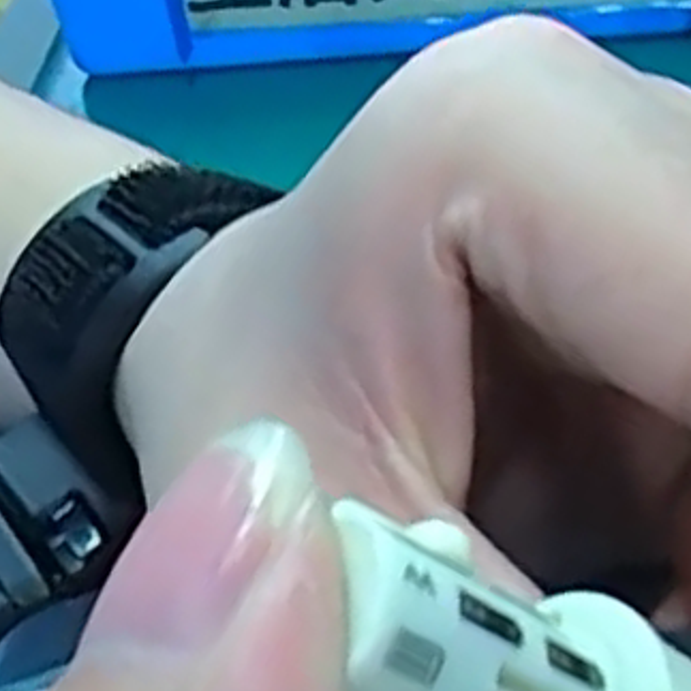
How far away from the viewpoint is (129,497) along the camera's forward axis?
7.48 inches

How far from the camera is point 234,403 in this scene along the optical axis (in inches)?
5.71

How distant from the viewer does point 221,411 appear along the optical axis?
146mm

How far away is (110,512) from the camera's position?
193 mm

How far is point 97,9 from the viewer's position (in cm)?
40.0

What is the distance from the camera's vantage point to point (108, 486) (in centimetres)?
19.3

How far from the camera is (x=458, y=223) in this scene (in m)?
0.118

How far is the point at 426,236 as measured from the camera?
4.82 inches
